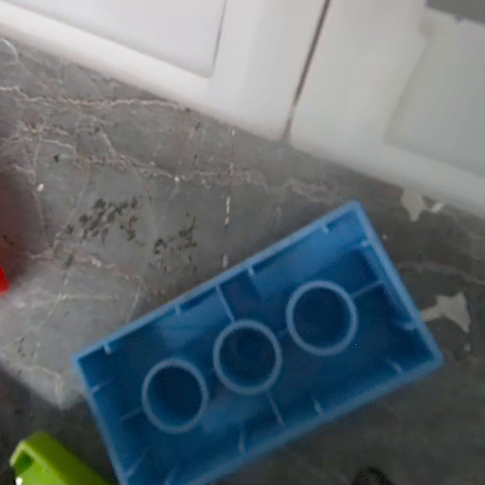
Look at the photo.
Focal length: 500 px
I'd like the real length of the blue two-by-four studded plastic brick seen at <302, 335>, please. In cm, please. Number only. 6.3
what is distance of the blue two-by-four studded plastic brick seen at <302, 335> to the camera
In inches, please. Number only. 3.8
